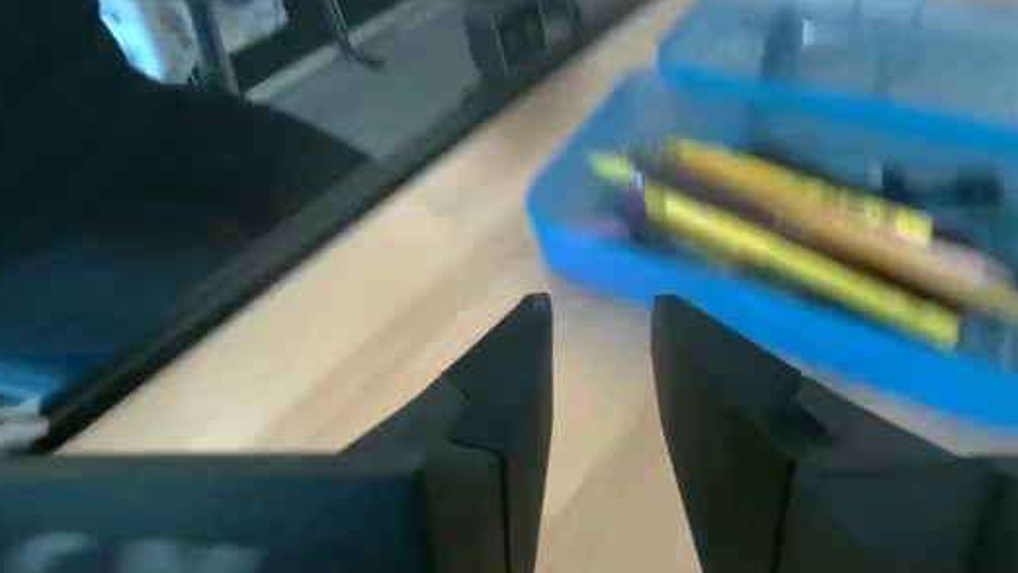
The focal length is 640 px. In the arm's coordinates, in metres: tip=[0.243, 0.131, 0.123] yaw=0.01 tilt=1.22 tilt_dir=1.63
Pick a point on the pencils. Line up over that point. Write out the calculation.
Pencils: pixel (807, 225)
Spot straight below the gripper: below the picture
Offset right in the picture ≈ 0.089 m
Offset up in the picture ≈ 0.136 m
Picture right, in the arm's axes = (cos(yaw), sin(yaw)) = (cos(0.01), sin(0.01)) = (1.000, 0.010)
Picture up, in the arm's axes = (-sin(yaw), cos(yaw)) = (-0.010, 1.000)
Move = offset right · picture right + offset up · picture up = 0.089 · (1.000, 0.010) + 0.136 · (-0.010, 1.000) = (0.088, 0.137) m
New position = tip + move = (0.243, 0.131) + (0.088, 0.137) = (0.331, 0.268) m
Length of the move = √(0.088² + 0.137²) = 0.163 m
Lined up before moving (within 0.02 m)? 0.163 ≥ 0.02, so no
